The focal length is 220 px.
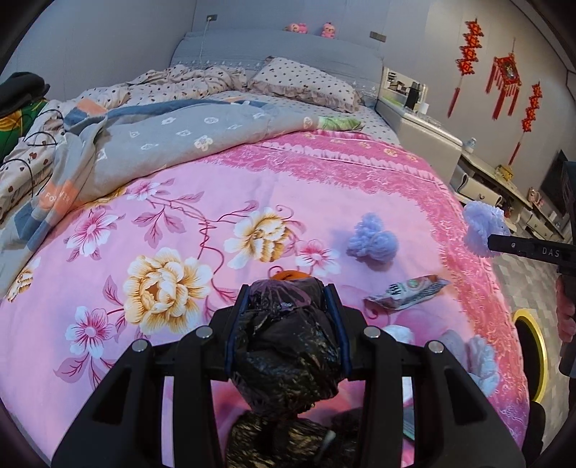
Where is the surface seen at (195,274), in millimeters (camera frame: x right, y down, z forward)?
(-106, 46, 233)

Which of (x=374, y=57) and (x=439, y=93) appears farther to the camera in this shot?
(x=439, y=93)

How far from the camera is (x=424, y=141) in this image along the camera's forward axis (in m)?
0.998

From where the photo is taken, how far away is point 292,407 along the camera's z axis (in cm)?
6.6

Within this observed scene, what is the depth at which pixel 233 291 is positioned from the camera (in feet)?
0.749

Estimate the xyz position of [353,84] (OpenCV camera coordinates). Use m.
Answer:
(0.534, -1.238, 1.468)

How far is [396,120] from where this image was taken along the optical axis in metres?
1.056

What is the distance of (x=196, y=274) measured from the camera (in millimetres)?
233

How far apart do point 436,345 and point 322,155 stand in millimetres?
528

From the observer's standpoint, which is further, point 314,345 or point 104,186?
point 104,186

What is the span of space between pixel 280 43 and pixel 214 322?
2.171m

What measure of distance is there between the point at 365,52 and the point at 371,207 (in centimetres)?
192.4

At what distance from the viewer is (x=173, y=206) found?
305mm

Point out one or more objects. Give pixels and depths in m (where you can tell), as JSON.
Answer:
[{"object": "bunched black trash bag", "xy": [288, 345], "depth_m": 0.076}, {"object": "orange", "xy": [289, 275]}, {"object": "red hanging ornaments", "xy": [504, 79]}]

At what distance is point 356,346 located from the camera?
0.232ft

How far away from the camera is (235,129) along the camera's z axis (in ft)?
1.641

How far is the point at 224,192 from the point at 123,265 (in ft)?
0.664

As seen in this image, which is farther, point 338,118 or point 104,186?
point 338,118
